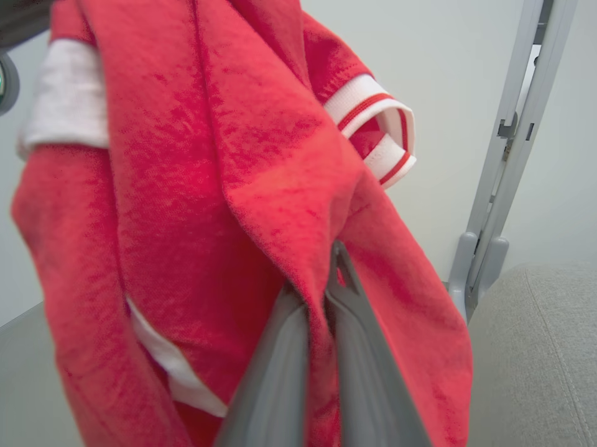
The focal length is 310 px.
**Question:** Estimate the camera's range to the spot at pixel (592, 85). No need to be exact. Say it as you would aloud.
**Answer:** Fifty-two centimetres

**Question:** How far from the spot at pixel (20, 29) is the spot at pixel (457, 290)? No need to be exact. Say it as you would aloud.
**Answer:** Eighty-five centimetres

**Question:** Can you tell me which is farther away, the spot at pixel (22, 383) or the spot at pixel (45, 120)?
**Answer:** The spot at pixel (22, 383)

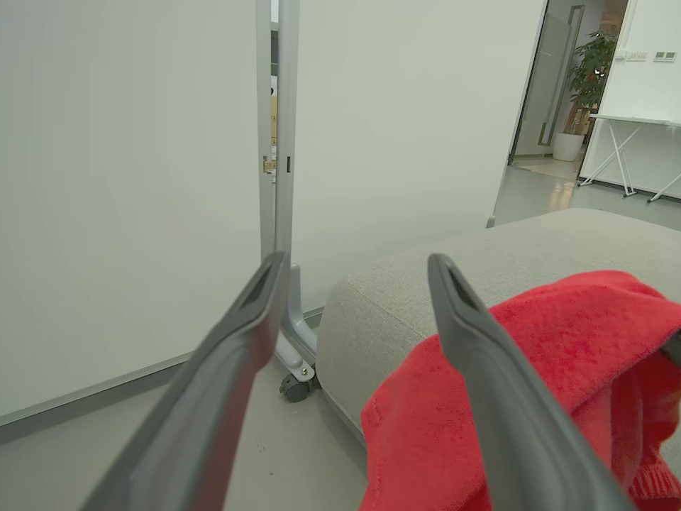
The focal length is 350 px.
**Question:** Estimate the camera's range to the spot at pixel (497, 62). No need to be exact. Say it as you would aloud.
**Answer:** One hundred six centimetres

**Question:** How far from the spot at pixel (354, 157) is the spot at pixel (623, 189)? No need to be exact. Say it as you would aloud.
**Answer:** Three hundred sixty-nine centimetres

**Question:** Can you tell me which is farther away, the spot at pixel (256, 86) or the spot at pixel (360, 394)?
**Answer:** The spot at pixel (256, 86)

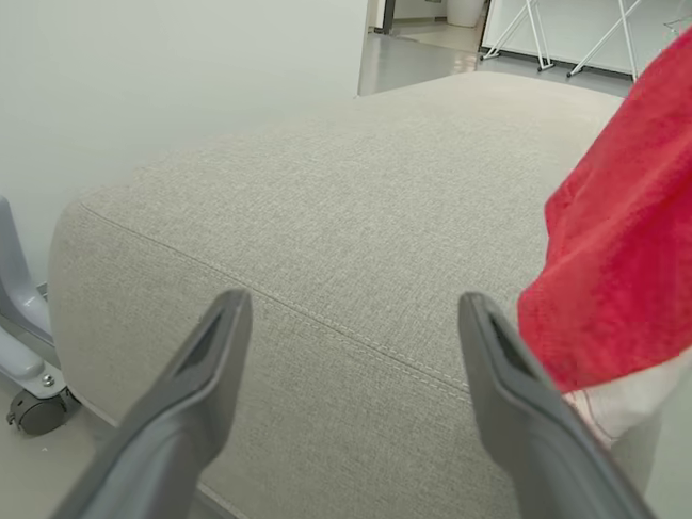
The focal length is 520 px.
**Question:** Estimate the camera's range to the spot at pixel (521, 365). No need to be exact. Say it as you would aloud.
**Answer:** Eight centimetres

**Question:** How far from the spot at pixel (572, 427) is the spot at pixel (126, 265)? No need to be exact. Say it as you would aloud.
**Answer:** Forty-two centimetres

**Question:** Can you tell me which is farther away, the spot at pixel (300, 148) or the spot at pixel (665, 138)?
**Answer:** The spot at pixel (300, 148)

